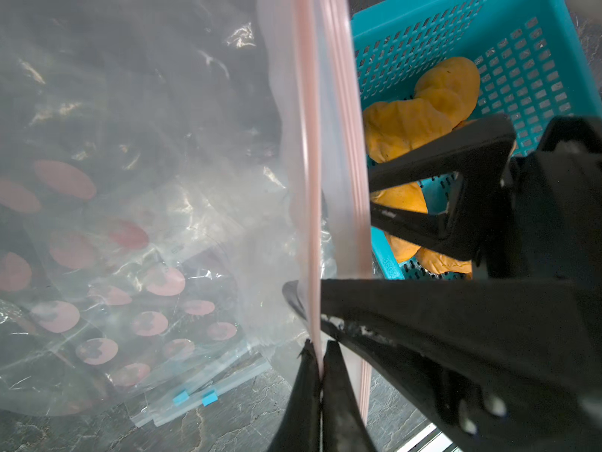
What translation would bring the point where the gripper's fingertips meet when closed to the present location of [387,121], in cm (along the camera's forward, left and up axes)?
(13.6, -7.5, 14.1)

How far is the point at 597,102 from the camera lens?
0.209m

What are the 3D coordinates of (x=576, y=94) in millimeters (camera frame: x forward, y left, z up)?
(215, -266, 118)

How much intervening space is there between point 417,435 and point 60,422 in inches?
14.83

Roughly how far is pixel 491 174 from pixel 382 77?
19.9 centimetres

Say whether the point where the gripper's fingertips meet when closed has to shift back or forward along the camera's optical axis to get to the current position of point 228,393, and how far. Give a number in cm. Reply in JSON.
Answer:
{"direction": "forward", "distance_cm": 18.4}

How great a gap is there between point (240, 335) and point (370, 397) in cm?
16.8

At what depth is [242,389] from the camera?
28.2 centimetres

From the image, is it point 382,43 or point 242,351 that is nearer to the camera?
point 382,43

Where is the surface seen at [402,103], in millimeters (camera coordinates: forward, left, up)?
(226, -96, 108)

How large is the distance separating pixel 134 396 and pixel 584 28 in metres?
0.728

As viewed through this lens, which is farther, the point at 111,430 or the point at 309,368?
the point at 111,430

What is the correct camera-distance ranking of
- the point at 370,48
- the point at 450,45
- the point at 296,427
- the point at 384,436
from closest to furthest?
the point at 296,427 < the point at 370,48 < the point at 450,45 < the point at 384,436

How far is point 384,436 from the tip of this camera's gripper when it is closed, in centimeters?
29.5

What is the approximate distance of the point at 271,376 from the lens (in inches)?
11.23

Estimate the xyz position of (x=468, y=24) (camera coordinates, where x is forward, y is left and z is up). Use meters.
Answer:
(0.241, -0.176, 0.197)

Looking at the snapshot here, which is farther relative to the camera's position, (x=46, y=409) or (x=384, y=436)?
(x=384, y=436)

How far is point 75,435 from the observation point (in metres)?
0.265

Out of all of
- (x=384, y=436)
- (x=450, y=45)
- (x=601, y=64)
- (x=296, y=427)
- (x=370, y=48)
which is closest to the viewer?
(x=296, y=427)

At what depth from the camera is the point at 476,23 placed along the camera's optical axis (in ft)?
0.798

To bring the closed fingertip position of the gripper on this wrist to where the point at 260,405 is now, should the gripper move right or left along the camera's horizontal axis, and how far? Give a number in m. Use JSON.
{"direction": "left", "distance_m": 0.050}

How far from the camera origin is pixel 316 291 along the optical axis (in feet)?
0.282

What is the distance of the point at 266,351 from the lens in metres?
0.290

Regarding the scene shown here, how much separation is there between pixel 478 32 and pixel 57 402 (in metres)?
0.549

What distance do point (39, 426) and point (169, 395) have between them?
0.109 meters

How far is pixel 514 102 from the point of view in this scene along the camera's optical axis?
26.0 cm

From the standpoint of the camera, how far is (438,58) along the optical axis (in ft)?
0.897
